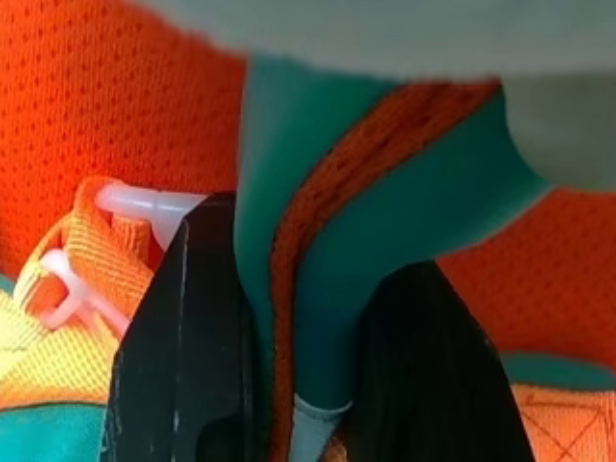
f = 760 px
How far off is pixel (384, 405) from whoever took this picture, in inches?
3.6

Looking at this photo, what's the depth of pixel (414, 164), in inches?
3.3

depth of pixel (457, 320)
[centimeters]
9.5

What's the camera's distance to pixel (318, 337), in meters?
0.098

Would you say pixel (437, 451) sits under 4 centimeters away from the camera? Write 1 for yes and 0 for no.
0

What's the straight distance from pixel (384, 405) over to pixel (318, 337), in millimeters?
12

